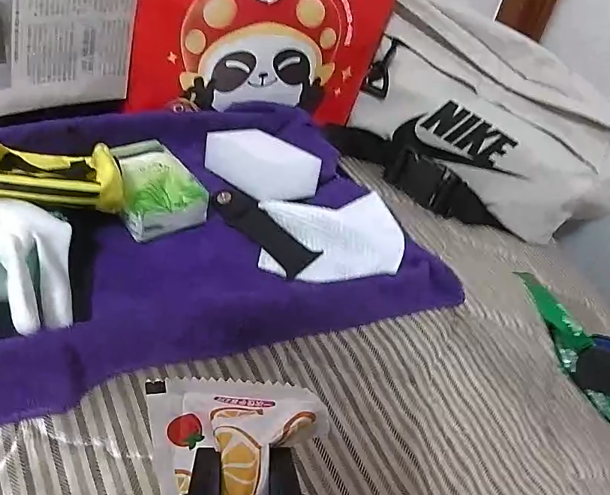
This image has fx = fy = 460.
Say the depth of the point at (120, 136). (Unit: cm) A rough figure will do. 34 centimetres
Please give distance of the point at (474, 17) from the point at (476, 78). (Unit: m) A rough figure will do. 0.07 metres
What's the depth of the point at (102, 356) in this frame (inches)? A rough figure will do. 8 inches
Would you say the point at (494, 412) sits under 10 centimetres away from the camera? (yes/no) No
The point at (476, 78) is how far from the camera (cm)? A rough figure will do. 43 centimetres
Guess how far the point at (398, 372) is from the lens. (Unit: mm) 272 millimetres
